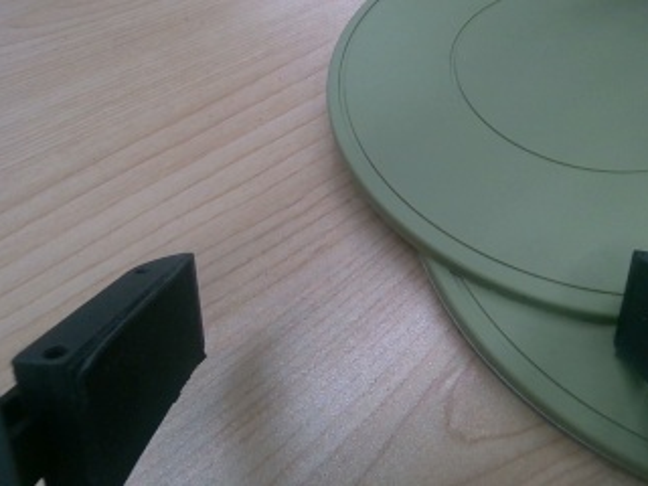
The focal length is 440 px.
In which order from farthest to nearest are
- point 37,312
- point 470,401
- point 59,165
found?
1. point 59,165
2. point 37,312
3. point 470,401

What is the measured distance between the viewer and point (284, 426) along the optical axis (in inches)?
4.16

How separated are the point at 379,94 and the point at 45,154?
0.386 feet

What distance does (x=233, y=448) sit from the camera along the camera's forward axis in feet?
0.345

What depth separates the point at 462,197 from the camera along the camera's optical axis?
0.366 ft

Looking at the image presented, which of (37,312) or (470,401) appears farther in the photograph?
(37,312)

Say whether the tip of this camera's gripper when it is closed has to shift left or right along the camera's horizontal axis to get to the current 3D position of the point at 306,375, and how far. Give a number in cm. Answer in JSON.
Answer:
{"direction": "left", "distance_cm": 2.3}

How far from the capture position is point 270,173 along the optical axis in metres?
0.144

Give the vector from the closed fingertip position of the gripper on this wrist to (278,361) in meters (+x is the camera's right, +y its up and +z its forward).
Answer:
(-0.031, -0.023, 0.001)

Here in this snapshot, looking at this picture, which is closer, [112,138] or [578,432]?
[578,432]

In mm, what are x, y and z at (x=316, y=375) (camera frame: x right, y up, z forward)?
(-2, -33, 110)

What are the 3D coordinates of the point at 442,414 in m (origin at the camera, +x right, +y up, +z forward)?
(0.028, -0.040, 0.102)

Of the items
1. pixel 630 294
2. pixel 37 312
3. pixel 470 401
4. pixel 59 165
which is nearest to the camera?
pixel 630 294

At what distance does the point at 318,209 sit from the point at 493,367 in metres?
0.066

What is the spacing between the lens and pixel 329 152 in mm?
144

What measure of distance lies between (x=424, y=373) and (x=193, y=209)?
0.279 ft

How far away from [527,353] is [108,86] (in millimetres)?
173

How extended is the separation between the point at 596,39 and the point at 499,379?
0.369 ft

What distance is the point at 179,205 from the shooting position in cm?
14.2

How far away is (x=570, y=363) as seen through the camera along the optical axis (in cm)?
9.2

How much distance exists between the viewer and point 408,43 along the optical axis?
142mm

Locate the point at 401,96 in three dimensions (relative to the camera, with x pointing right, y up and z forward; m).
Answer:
(0.024, 0.044, 0.131)

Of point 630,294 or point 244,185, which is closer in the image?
point 630,294

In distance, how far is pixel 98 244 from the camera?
0.139 metres

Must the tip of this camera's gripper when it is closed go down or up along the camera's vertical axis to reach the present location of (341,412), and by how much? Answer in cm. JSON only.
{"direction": "down", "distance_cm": 3.3}

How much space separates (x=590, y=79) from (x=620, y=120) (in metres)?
0.017

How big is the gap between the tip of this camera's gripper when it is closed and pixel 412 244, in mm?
8
